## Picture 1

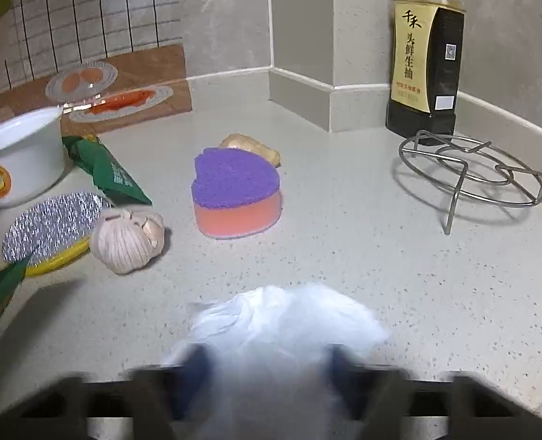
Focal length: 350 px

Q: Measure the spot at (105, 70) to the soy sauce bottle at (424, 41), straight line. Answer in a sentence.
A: Taking depth into account, the spot at (105, 70) and the soy sauce bottle at (424, 41) are 44.7 centimetres apart.
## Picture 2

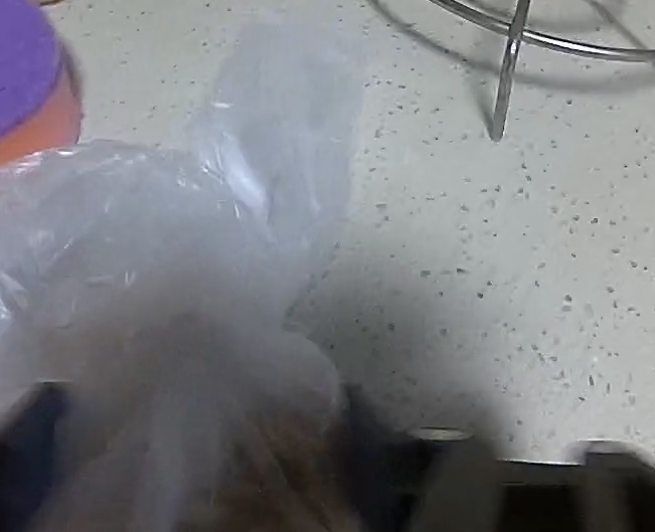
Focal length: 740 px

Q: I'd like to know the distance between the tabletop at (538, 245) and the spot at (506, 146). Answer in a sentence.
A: The tabletop at (538, 245) and the spot at (506, 146) sit about 3.9 centimetres from each other.
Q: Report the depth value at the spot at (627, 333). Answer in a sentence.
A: From where the picture was taken, the spot at (627, 333) is about 19.2 centimetres away.
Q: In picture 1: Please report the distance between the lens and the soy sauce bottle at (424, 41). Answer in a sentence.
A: The soy sauce bottle at (424, 41) has a depth from the camera of 34.6 centimetres.
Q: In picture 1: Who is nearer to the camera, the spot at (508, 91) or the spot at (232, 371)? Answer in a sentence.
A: Looking at the spot at (508, 91) and the spot at (232, 371), the camera sits closer to the spot at (232, 371).
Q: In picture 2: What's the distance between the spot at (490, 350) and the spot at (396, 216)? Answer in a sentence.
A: Measured in 3D, the distance from the spot at (490, 350) to the spot at (396, 216) is 4.9 centimetres.
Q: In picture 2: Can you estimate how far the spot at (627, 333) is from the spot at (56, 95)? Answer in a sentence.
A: The distance from the spot at (56, 95) to the spot at (627, 333) is 17.4 centimetres.
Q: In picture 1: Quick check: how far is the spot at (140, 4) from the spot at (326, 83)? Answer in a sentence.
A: The estimated distance from the spot at (326, 83) to the spot at (140, 4) is 30.9 centimetres.
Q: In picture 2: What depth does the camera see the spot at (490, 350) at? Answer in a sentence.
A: The camera is separated from the spot at (490, 350) by 18.8 centimetres.
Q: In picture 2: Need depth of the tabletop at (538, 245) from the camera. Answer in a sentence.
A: The tabletop at (538, 245) is at a depth of 20.9 centimetres.
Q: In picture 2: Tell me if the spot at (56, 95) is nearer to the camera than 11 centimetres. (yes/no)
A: no
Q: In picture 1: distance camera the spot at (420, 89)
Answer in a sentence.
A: The distance between the lens and the spot at (420, 89) is 38.1 centimetres.
